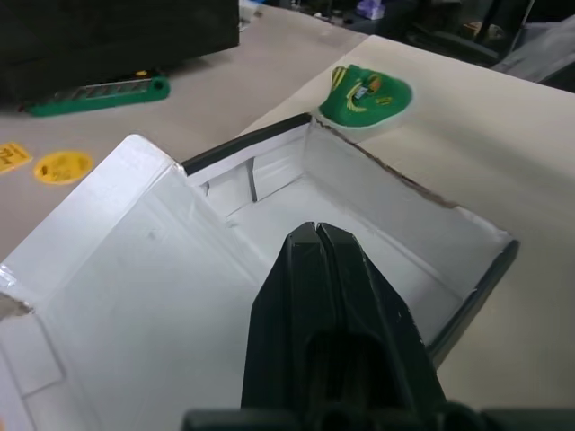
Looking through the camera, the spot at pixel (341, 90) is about 36 cm away.
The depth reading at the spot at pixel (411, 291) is 25 cm.
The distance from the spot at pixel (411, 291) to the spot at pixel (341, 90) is 22 cm.
